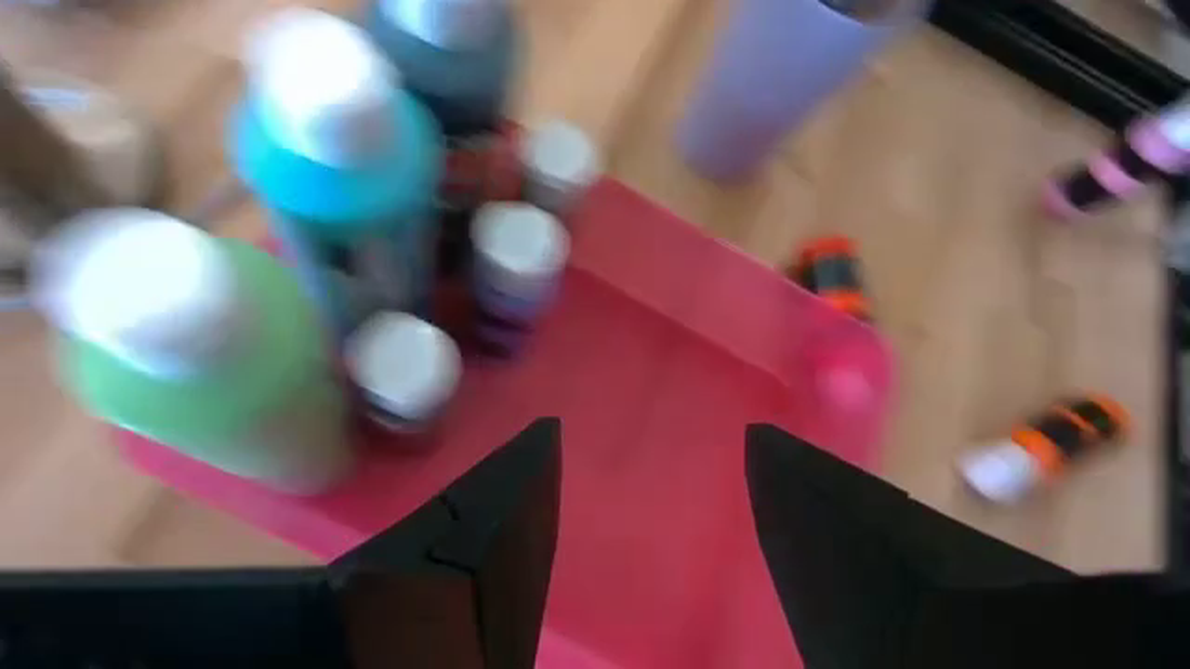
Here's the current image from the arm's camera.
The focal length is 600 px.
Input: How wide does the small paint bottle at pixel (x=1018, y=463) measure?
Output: The small paint bottle at pixel (x=1018, y=463): about 3.0 centimetres.
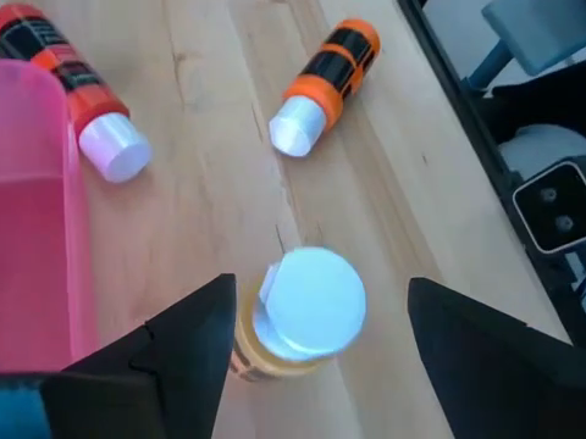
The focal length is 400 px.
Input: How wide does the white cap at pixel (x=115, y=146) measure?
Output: The white cap at pixel (x=115, y=146): about 2.5 centimetres.
